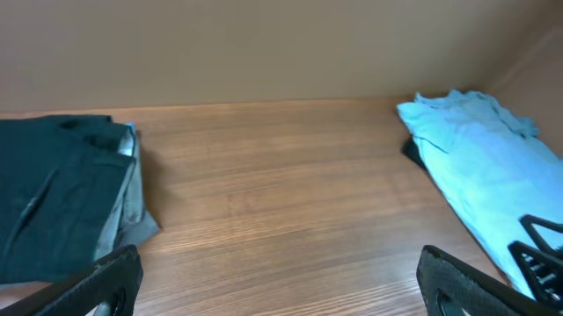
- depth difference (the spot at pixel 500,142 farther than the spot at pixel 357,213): 0.22 m
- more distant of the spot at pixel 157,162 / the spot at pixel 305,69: the spot at pixel 305,69
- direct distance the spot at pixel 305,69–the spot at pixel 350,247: 0.44 m
